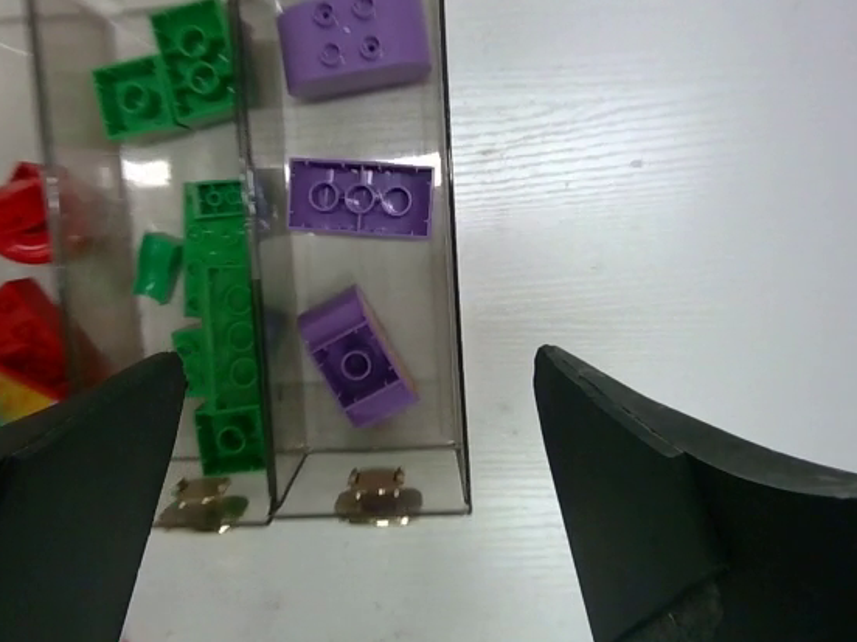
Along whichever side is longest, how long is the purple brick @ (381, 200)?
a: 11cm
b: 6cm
b
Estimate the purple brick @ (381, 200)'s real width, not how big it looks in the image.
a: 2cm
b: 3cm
b
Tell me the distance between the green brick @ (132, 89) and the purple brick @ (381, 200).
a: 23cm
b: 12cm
b
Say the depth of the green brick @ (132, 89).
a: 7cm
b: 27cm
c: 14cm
b
